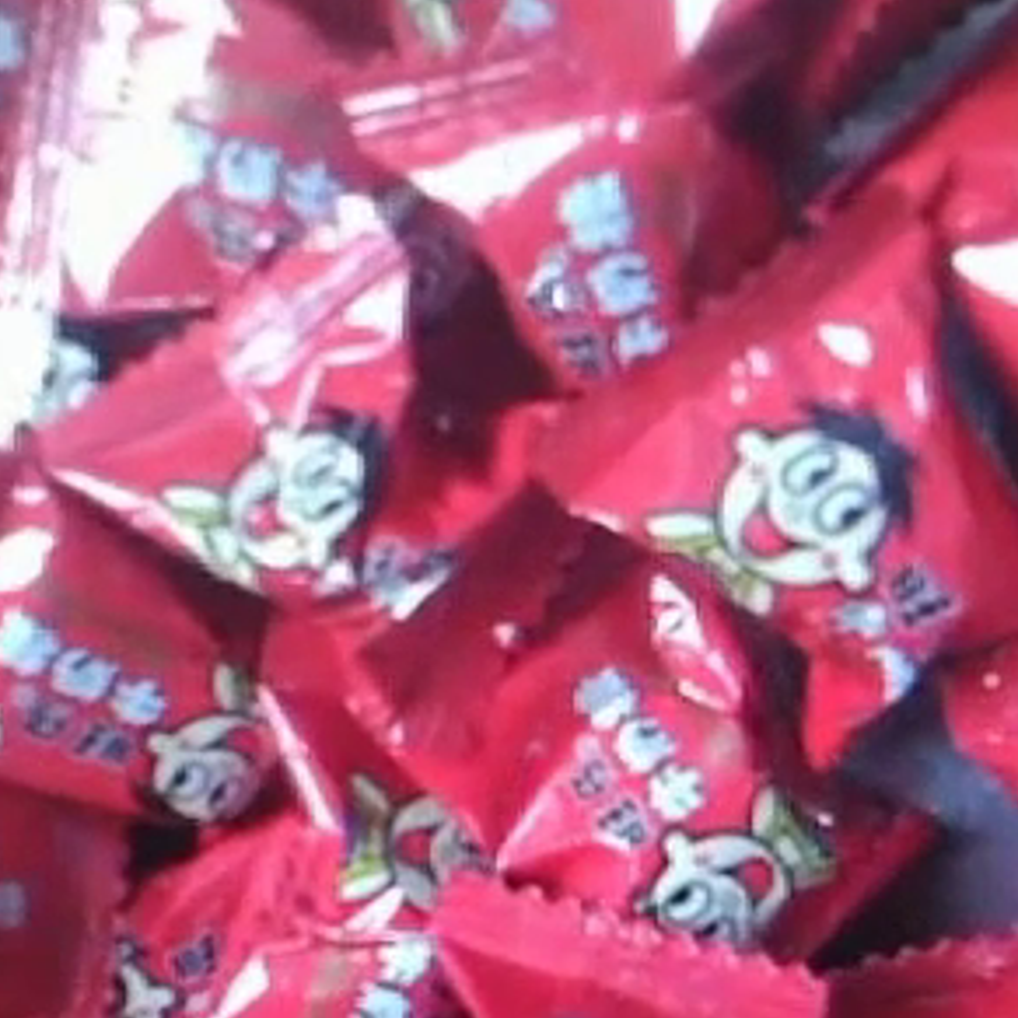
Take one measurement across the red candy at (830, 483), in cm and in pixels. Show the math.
Actual size ≈ 2.8 cm
Edges: (707, 318), (954, 649)
Size in pixels = √((954 − 707)² + (649 − 318)²) = 413 px
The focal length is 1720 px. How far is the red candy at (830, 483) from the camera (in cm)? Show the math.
Distance from the camera = focal length × actual size ÷ size in pixels = 1720 × 2.8 ÷ 413 = 11.7 cm
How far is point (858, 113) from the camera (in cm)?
11.8
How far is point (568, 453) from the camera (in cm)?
11.9
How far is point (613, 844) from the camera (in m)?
0.129
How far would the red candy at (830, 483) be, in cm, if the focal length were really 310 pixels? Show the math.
Distance from the camera = focal length × actual size ÷ size in pixels = 310 × 2.8 ÷ 413 = 2.1 cm
